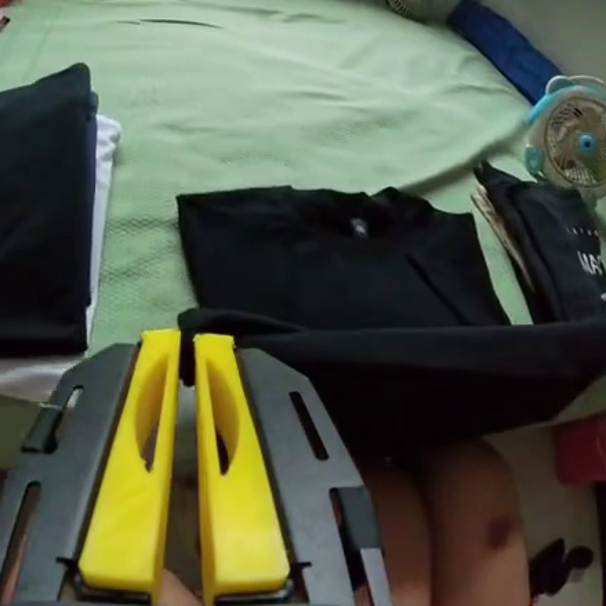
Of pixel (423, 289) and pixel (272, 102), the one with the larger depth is pixel (272, 102).
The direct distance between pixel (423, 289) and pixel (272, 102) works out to 0.461 m.
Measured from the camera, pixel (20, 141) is 0.373 m away.
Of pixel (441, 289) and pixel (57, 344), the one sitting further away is pixel (441, 289).
